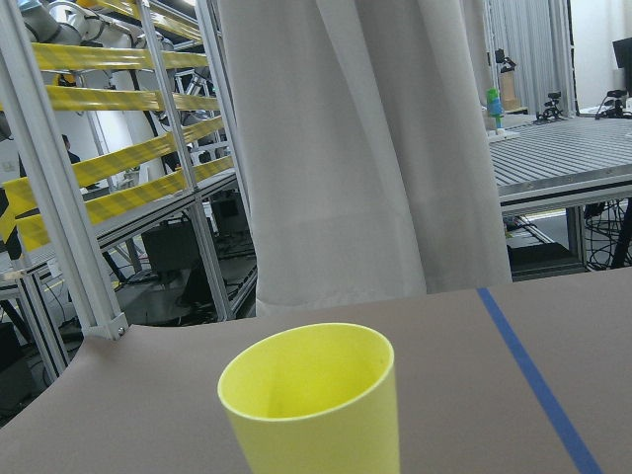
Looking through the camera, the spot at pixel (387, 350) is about 20.8 cm away.
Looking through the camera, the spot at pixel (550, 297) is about 46.2 cm away.
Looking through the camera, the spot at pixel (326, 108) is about 69.1 cm away.
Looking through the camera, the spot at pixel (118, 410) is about 43.1 cm away.
